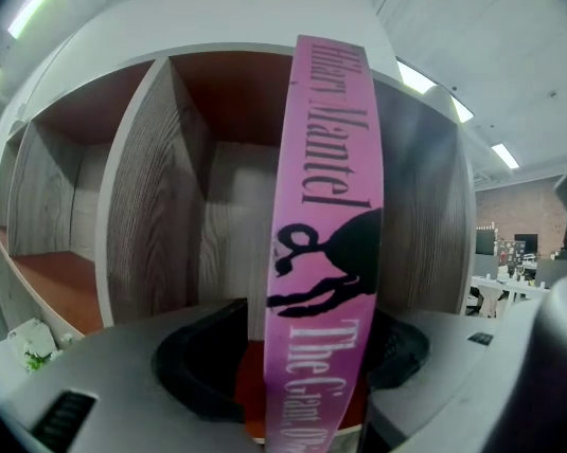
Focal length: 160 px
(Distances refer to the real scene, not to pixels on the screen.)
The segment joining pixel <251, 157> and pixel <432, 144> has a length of 21.5cm.
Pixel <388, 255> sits 18.8cm from the camera.
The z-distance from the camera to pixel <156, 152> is 9.4cm.
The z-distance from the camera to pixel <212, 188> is 19.9cm.
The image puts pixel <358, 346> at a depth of 6.7cm.
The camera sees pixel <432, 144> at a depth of 11.2cm.
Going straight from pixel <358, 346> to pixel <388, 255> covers 16.0cm.
